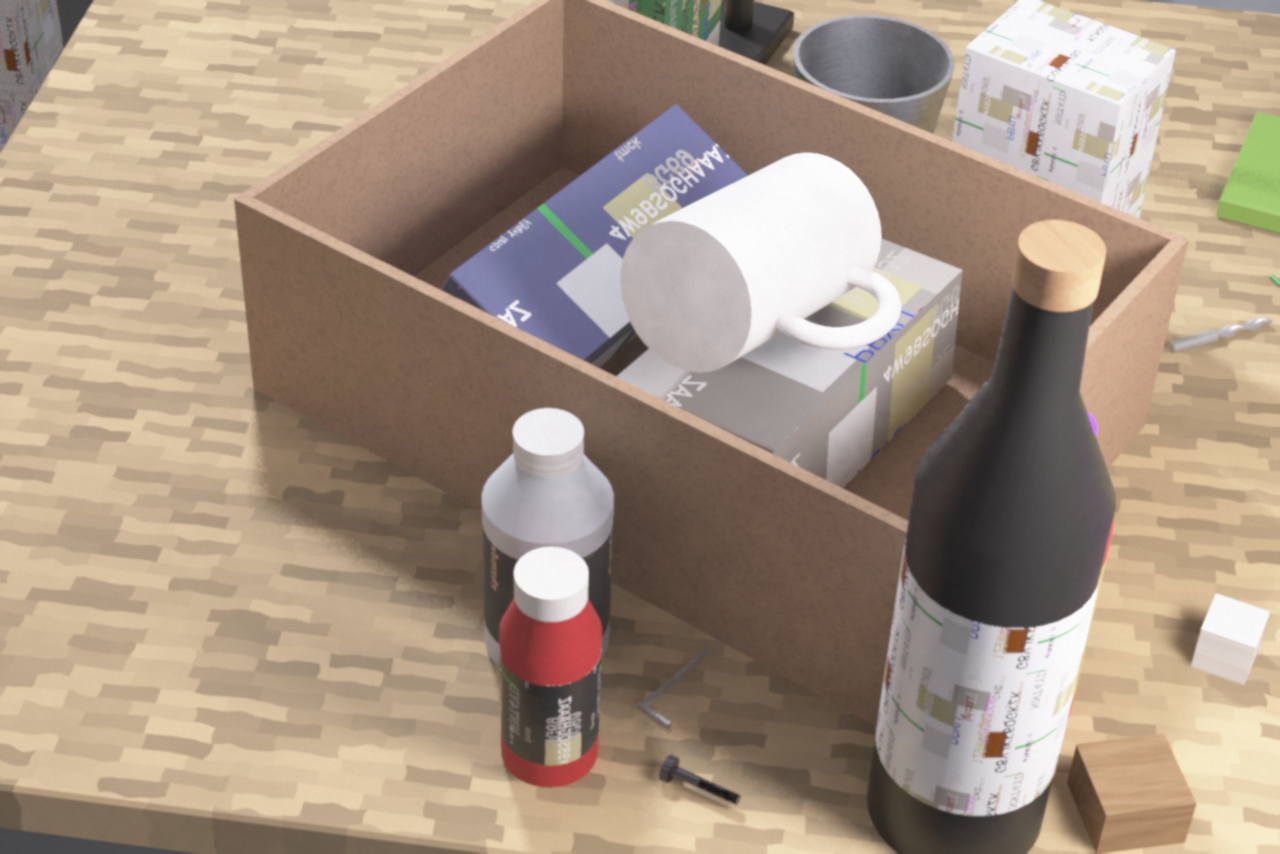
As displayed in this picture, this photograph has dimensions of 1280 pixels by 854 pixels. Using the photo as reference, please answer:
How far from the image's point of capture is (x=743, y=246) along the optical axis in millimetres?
1017

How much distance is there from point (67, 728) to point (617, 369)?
0.35 metres

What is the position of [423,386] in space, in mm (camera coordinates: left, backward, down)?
(103, -1089, -19)

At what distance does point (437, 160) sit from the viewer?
1.22m

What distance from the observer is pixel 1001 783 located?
3.020 feet

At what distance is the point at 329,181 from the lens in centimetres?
114.8

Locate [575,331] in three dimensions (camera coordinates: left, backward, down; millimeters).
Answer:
(32, -1118, -47)

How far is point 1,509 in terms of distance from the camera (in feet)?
3.63

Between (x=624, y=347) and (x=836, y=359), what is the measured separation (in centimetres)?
15.6

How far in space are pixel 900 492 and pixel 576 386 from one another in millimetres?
200

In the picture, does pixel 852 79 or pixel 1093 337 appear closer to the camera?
pixel 1093 337

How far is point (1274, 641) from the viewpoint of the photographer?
1067 millimetres

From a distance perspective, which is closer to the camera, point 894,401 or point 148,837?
point 148,837

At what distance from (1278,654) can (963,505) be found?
0.29m

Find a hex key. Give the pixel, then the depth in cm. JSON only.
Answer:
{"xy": [665, 687], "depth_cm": 102.9}

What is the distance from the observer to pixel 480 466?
3.595ft

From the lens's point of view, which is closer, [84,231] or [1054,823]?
[1054,823]

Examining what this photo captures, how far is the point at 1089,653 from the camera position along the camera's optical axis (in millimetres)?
1058
